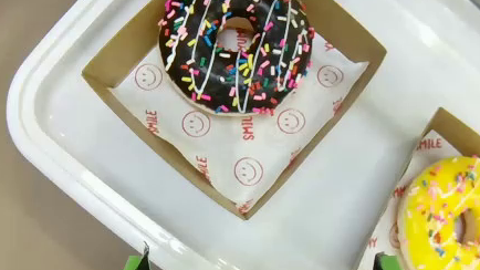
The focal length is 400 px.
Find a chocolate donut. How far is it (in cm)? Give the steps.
Position in the image: (225, 81)
Edges: (159, 42), (311, 42)
Span in pixels = 311 − 159 = 152 px
True span ≈ 9.0 cm
Distance = focal length × true span ÷ span in pixels = 400 × 9.0 ÷ 152 = 23.7 cm
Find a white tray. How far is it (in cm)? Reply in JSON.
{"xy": [289, 260], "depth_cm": 24.1}
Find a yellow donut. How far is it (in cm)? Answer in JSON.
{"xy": [458, 186], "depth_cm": 22.9}
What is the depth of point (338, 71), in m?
0.252
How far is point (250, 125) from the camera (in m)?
0.241
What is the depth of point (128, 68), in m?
0.237
